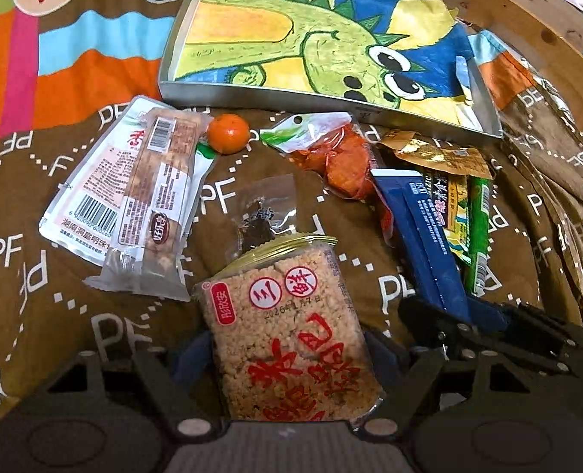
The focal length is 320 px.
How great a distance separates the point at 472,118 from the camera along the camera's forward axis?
316 millimetres

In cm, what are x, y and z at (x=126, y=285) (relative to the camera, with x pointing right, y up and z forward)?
(-8.7, -2.5, 15.0)

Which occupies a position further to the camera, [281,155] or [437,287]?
[281,155]

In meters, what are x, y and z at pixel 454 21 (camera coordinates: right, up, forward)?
(0.235, 0.317, 0.337)

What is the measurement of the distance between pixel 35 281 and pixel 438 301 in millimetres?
231

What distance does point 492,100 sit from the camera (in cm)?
29.8

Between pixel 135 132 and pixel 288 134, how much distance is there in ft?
0.414

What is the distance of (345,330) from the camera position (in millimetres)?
136

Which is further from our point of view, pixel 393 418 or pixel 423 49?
pixel 423 49

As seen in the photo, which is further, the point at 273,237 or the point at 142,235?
the point at 273,237

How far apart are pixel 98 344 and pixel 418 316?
16.9 centimetres

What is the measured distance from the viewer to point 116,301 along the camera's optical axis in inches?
5.48

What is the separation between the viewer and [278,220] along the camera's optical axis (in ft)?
0.676

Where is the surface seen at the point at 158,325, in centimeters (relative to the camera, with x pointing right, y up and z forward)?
(-6.6, -4.3, 14.3)

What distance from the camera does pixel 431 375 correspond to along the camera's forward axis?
7.8cm

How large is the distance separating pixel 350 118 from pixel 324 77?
7.3 cm

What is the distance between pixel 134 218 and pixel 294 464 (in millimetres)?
153

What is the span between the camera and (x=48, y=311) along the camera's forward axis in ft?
0.380

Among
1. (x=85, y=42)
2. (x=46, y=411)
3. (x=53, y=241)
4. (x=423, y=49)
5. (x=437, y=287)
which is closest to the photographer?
(x=46, y=411)

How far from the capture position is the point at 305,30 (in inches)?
12.32

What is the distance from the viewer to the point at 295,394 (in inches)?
4.92

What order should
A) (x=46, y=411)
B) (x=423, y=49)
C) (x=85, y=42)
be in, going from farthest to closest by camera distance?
(x=423, y=49), (x=85, y=42), (x=46, y=411)

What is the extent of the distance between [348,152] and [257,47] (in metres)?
0.168
